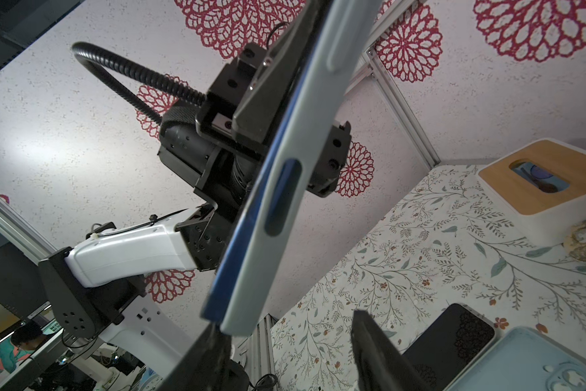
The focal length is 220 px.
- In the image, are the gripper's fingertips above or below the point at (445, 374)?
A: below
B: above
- B
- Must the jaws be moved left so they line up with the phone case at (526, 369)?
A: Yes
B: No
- B
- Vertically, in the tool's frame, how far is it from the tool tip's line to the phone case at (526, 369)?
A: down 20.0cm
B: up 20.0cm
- A
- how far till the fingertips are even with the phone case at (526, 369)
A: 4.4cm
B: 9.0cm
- B
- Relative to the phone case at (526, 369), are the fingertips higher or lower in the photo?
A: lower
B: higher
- B
